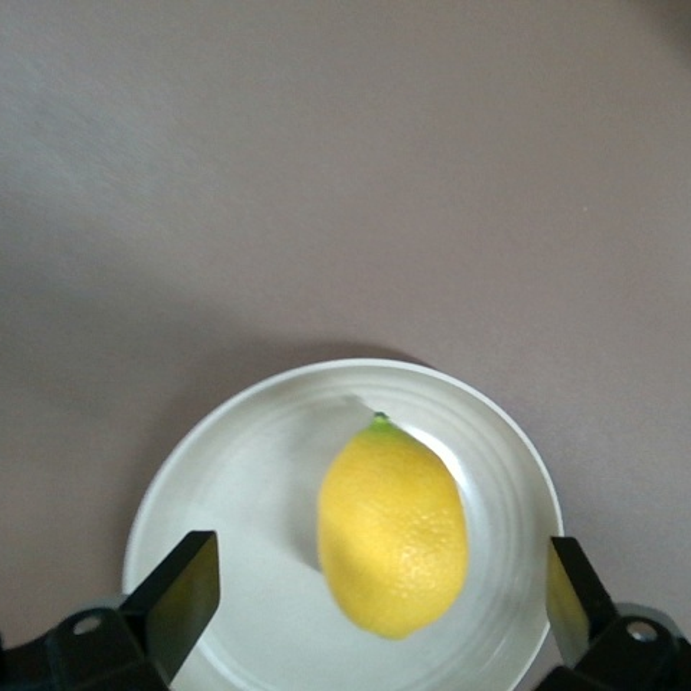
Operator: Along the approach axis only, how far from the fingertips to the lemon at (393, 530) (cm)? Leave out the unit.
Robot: 4.8
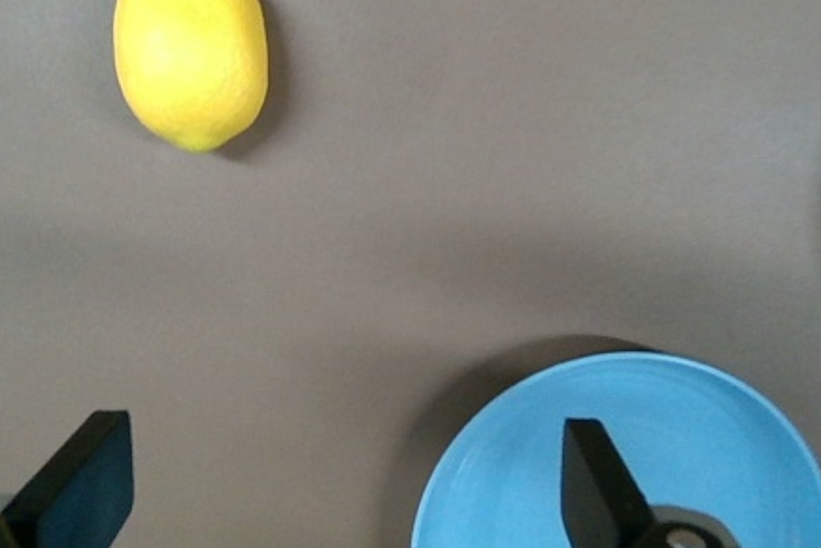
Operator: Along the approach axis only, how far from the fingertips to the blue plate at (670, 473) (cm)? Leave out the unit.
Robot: 17.9
